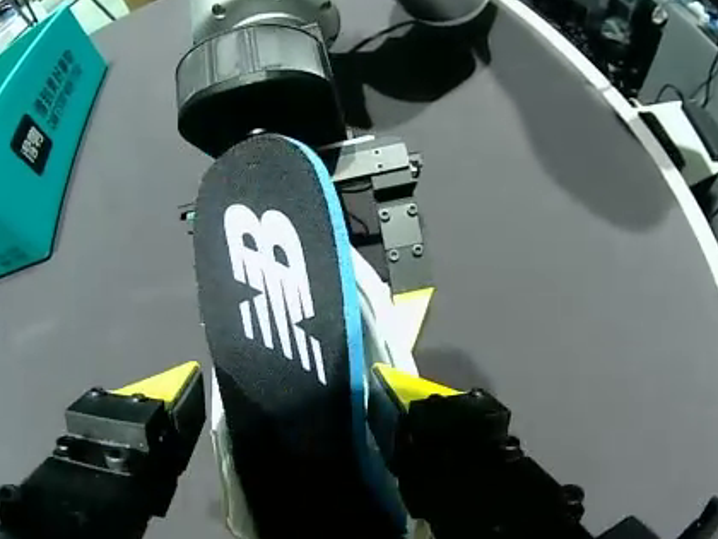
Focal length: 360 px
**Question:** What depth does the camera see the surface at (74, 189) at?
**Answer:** 303mm

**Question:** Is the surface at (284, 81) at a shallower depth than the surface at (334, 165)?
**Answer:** yes

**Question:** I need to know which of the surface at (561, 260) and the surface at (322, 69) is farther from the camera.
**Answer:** the surface at (561, 260)

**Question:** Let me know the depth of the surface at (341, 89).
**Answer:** 316mm

